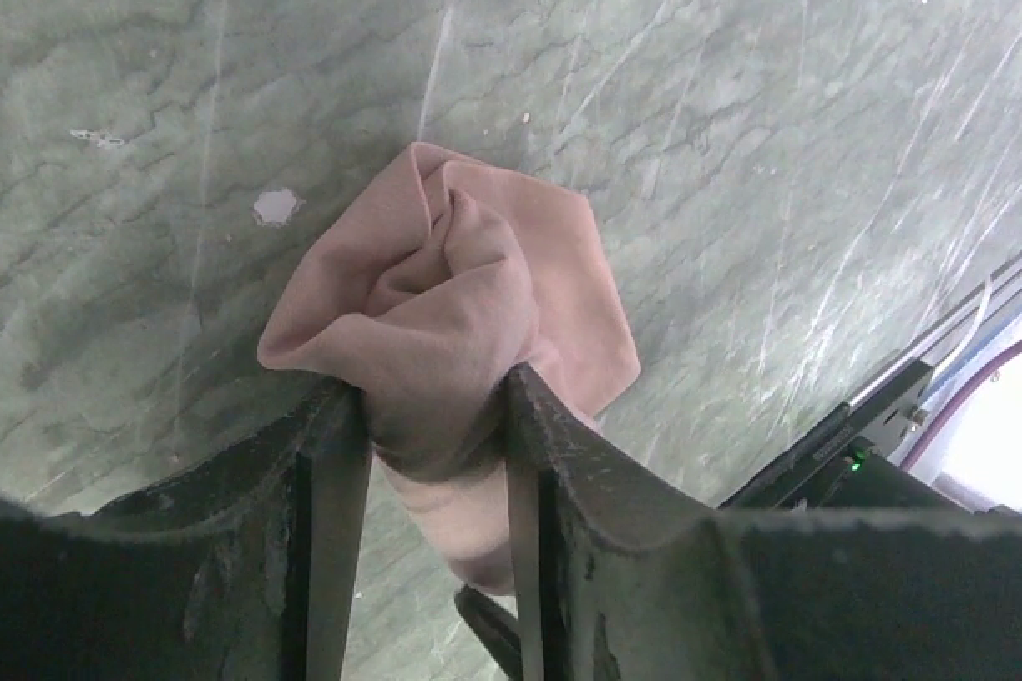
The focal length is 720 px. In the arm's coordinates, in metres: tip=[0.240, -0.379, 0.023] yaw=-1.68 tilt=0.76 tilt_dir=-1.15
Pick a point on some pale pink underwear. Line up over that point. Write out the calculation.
Pale pink underwear: at (461, 264)
Spot straight below the gripper: (436, 369)
Gap right in the picture: about 0.005 m
Gap up in the picture: about 0.025 m
Picture right, in the arm's axes = (cos(yaw), sin(yaw)) = (cos(-1.68), sin(-1.68)) = (-0.109, -0.994)
Picture up, in the arm's axes = (-sin(yaw), cos(yaw)) = (0.994, -0.109)
Move = gap right * picture right + gap up * picture up = 0.005 * (-0.109, -0.994) + 0.025 * (0.994, -0.109) = (0.024, -0.008) m
Target = tip + move = (0.240, -0.379) + (0.024, -0.008) = (0.264, -0.387) m
Length of the move = sqrt(0.024^2 + (-0.008)^2) = 0.025 m
Lined up already (within 0.02 m)? 0.025 >= 0.02, so no
